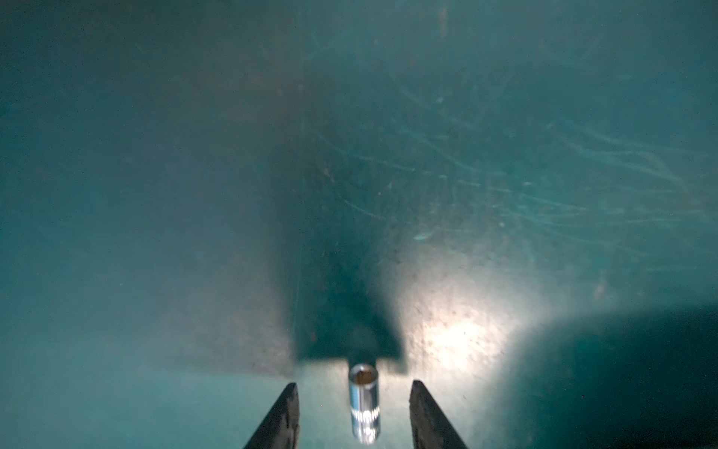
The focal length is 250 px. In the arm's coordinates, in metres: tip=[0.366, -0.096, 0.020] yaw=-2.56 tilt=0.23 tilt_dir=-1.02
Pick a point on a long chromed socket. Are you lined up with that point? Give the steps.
Long chromed socket: at (364, 404)
Going straight down, the gripper lands at: (356, 373)
Offset right in the image ≈ 0.002 m
Offset up in the image ≈ -0.011 m
Image right, in the arm's axes = (cos(yaw), sin(yaw)) = (cos(-2.56), sin(-2.56)) = (-0.836, -0.549)
Image up, in the arm's axes = (-sin(yaw), cos(yaw)) = (0.549, -0.836)
Move = offset right · image right + offset up · image up = 0.002 · (-0.836, -0.549) + (-0.011) · (0.549, -0.836) = (-0.008, 0.008) m
Target = tip + move = (0.366, -0.096) + (-0.008, 0.008) = (0.358, -0.088) m
Length of the move = √((-0.008)² + 0.008²) = 0.011 m
Lined up (within 0.02 m)? 0.011 < 0.02, so yes
